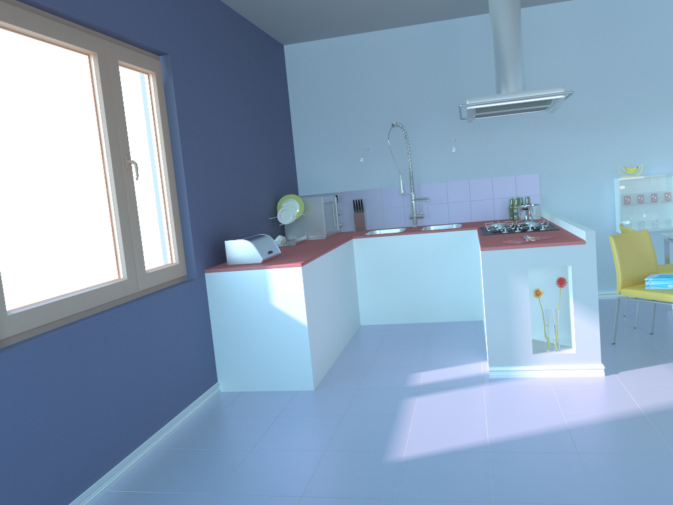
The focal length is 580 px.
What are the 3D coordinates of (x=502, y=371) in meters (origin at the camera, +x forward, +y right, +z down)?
(3.31, 0.94, 0.67)

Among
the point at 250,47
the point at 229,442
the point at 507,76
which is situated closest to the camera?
the point at 229,442

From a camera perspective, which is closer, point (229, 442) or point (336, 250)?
point (229, 442)

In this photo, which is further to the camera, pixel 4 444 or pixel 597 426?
pixel 597 426

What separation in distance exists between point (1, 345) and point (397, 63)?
13.3 ft

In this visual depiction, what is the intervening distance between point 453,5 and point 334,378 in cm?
306

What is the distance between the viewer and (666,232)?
4.84 m

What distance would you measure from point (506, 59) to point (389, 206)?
1771 mm

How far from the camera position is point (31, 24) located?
2.25 meters

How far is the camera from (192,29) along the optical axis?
11.6ft

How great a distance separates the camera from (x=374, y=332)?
15.2ft

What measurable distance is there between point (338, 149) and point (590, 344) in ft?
9.66

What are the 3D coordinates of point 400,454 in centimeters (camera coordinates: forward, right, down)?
(250, 28, 87)

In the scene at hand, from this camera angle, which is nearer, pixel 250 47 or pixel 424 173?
pixel 250 47

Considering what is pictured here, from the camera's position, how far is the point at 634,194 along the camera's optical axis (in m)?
4.71

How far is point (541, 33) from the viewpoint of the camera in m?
4.86

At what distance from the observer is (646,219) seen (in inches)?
186

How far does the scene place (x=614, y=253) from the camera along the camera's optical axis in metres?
3.65

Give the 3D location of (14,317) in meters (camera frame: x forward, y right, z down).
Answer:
(2.07, -1.14, 0.23)

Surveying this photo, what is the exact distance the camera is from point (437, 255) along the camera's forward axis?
4684 millimetres

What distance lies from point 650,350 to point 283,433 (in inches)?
90.7

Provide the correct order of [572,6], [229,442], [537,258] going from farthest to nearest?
1. [572,6]
2. [537,258]
3. [229,442]

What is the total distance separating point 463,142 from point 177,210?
281cm
